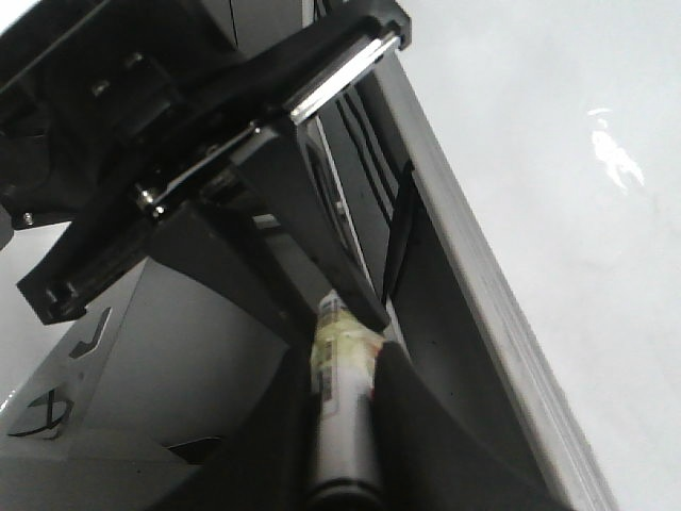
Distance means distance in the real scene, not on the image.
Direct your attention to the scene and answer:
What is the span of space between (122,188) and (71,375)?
349 mm

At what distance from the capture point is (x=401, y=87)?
1.188 feet

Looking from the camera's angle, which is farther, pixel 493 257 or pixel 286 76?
pixel 493 257

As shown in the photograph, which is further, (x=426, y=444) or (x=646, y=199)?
(x=646, y=199)

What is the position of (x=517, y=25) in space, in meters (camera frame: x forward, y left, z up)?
(0.306, -0.101, 0.128)

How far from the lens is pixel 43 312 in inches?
7.54

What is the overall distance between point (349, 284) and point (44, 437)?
443mm

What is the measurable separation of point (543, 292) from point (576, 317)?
2.0cm

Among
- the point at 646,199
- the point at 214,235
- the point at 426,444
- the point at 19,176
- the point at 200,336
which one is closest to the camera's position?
the point at 426,444

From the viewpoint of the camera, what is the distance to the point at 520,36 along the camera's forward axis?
0.30 meters

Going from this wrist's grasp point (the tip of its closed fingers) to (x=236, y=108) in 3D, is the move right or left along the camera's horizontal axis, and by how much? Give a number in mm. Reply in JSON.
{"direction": "left", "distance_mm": 36}

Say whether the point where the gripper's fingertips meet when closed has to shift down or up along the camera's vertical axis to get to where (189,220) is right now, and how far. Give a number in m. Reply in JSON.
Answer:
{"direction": "up", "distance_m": 0.039}

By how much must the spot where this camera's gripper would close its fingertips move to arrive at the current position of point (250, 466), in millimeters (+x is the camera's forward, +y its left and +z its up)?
(-48, 13, 2)

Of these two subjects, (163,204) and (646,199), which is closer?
(163,204)

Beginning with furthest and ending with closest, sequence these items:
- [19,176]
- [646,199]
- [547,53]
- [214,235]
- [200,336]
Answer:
[200,336], [547,53], [19,176], [646,199], [214,235]

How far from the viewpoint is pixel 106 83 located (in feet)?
0.54

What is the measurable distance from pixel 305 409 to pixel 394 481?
2.0 cm

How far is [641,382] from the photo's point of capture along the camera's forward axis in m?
0.21

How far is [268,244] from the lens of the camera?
177mm

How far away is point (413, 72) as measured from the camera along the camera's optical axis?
0.36 metres

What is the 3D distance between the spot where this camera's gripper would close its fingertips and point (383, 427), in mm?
29

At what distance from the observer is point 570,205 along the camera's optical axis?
25.5 centimetres

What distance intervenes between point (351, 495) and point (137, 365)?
118.1 cm

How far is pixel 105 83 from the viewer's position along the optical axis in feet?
0.54

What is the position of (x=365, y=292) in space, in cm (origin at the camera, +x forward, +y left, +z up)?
(17.4, -0.7, -1.6)

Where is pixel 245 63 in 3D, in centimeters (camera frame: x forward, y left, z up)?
(16.9, 3.2, 5.8)

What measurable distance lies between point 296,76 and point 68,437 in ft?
1.55
